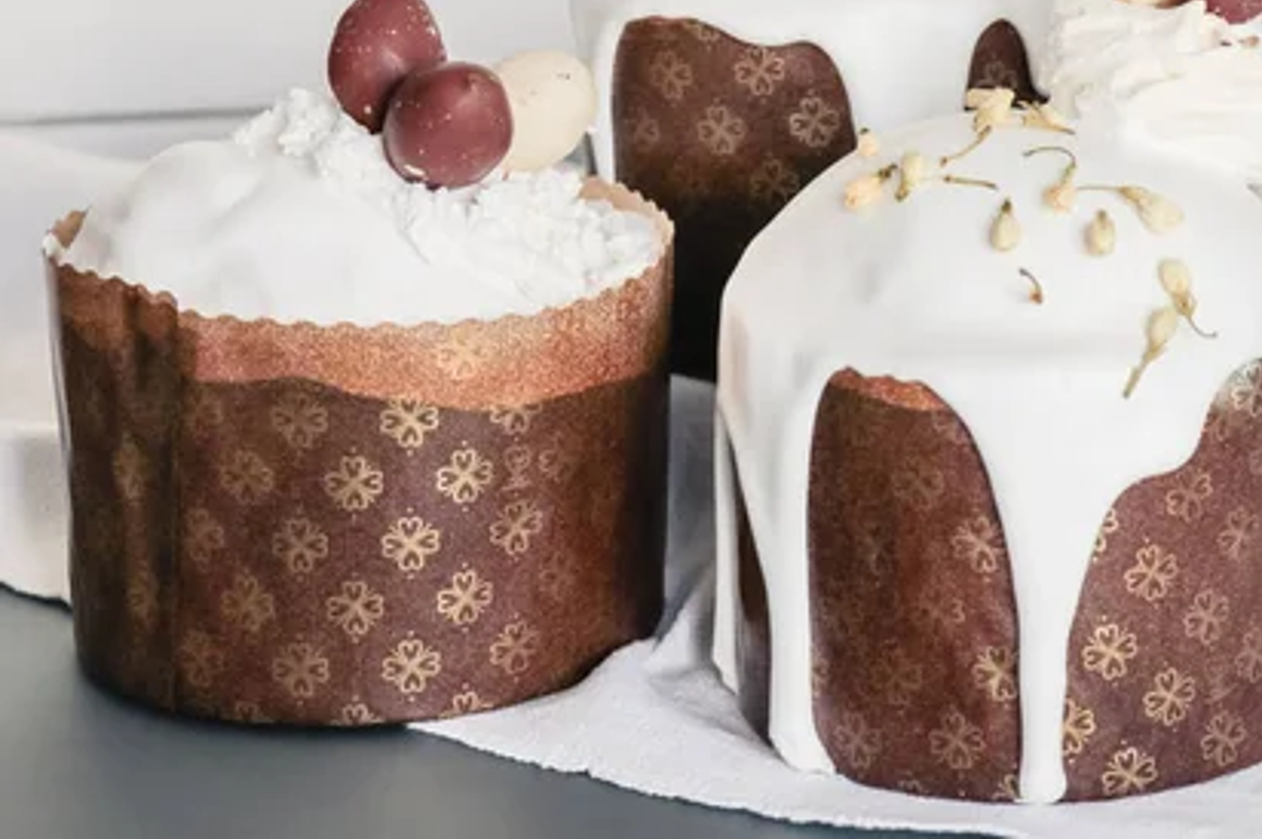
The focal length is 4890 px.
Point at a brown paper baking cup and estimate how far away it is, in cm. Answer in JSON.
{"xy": [362, 500], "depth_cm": 82.8}
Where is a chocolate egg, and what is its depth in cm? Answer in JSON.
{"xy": [381, 50], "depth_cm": 84.2}
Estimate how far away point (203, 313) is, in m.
0.82
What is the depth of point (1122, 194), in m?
0.82
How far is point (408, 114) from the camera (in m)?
0.83
